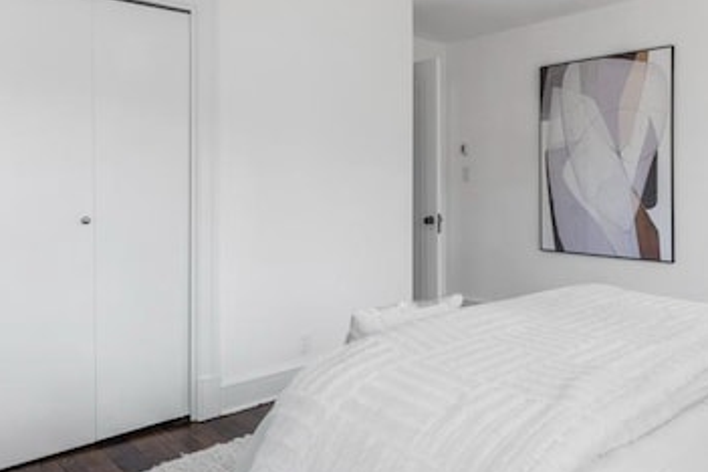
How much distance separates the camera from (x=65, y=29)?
2.66m

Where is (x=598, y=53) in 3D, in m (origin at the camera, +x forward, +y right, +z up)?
(4.08, 1.74, 1.30)

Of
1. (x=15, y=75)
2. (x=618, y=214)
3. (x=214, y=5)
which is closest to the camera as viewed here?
(x=15, y=75)

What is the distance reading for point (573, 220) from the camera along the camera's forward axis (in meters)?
4.30

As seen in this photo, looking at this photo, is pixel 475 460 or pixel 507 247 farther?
pixel 507 247

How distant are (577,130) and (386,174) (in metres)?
1.48

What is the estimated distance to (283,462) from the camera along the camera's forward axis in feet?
4.57

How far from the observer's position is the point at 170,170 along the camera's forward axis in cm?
303

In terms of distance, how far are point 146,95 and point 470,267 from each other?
319 cm

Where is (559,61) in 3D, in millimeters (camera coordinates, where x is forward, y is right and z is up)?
(4316, 1545, 1310)

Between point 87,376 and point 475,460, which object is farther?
point 87,376

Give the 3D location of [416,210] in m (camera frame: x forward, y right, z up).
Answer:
(4.76, 0.51, 0.21)

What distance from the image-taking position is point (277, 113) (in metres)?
3.34

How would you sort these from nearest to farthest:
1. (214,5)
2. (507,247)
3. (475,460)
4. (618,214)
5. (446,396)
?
(475,460) → (446,396) → (214,5) → (618,214) → (507,247)

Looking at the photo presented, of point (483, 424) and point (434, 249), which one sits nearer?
point (483, 424)

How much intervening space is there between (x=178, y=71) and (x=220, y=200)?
69cm

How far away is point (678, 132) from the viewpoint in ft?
12.2

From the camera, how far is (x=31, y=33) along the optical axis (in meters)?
2.57

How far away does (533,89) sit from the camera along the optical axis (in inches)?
178

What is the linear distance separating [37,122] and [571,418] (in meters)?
2.45

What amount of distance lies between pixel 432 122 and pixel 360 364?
2.90 m

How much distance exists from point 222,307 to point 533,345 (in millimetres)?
1961

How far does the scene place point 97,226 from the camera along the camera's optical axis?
9.27ft
